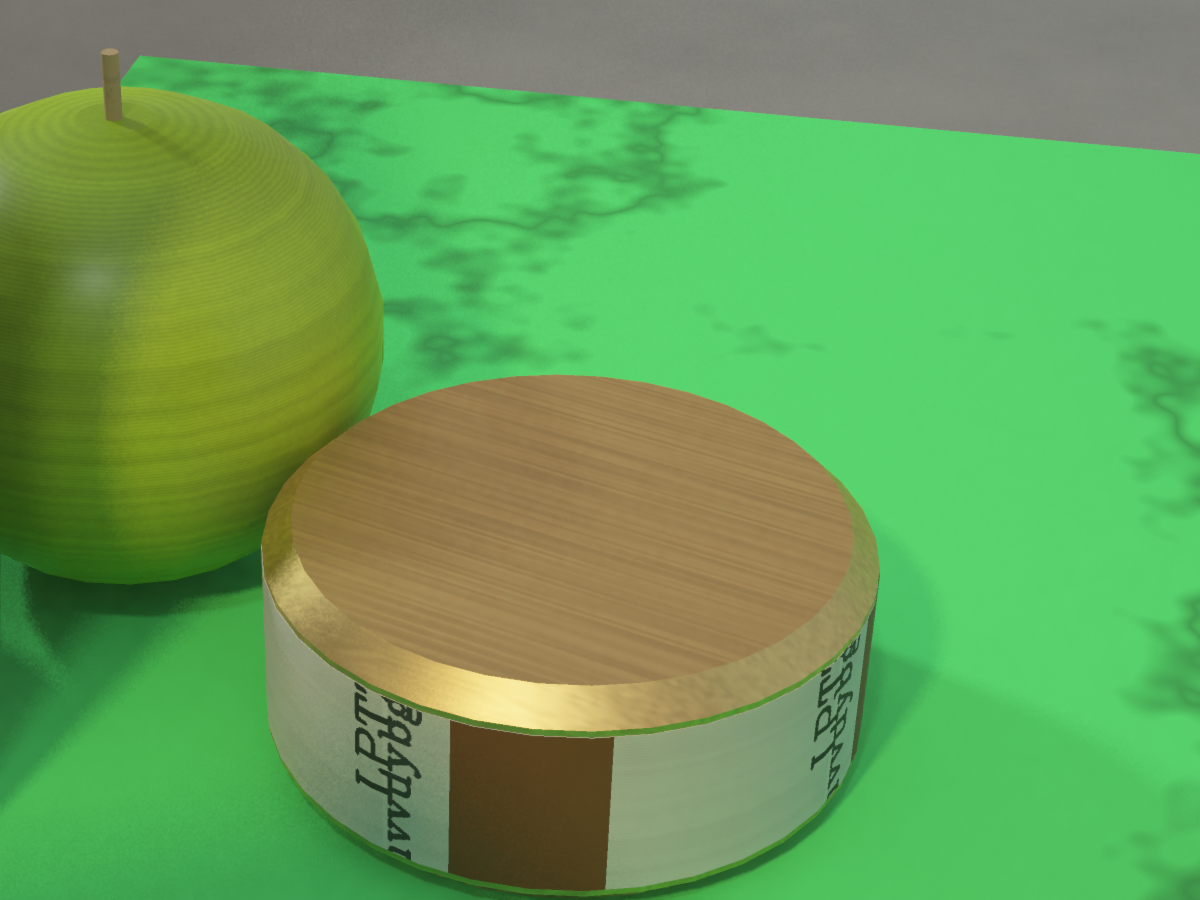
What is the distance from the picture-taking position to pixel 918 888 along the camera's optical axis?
32.8 cm

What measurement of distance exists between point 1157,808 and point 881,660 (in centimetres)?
4.8

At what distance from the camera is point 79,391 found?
0.34 meters

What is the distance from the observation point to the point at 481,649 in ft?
1.02

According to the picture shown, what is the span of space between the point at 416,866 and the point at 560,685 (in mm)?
35

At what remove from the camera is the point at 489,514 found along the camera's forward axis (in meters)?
0.34

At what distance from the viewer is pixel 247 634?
14.55 inches

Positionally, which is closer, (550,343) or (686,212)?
(550,343)

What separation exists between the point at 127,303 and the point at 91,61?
9.08 inches

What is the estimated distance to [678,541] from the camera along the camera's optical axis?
333mm

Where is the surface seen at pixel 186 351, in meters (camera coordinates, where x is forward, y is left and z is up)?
(0.338, 0.057, 0.014)

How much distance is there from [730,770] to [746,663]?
0.047 feet

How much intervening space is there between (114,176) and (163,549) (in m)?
0.05

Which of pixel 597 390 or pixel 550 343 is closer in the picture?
pixel 597 390

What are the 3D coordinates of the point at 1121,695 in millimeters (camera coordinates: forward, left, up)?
(366, -78, -37)

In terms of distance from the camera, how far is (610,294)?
46.7 cm

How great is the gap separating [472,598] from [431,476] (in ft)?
0.10

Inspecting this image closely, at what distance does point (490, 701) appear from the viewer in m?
0.30

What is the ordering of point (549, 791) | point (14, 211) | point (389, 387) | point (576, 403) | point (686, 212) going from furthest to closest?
point (686, 212) > point (389, 387) > point (576, 403) > point (14, 211) > point (549, 791)

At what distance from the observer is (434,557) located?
1.073ft

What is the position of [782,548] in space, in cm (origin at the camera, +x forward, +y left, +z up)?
(33.3, -2.5, -1.3)

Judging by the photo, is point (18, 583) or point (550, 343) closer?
point (18, 583)

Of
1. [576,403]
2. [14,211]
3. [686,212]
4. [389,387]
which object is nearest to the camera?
[14,211]
